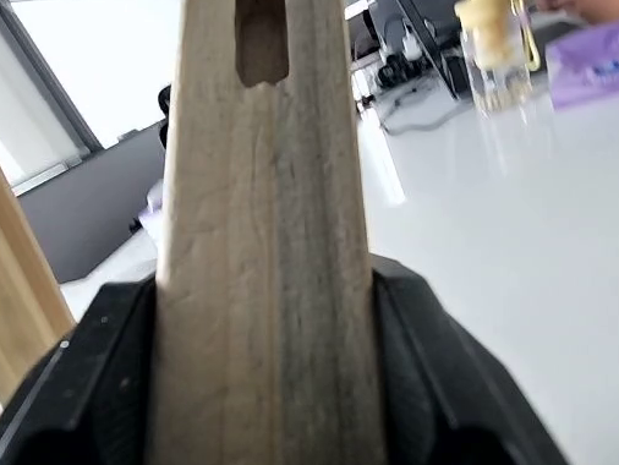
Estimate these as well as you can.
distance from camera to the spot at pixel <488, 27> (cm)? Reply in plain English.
Its depth is about 55.6 cm.
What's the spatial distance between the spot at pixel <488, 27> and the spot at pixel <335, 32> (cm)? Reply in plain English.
~58.1 cm
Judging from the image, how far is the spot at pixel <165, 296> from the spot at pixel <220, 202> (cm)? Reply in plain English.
roughly 2.2 cm
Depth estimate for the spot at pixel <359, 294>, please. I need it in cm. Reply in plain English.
Depth: 7.2 cm.
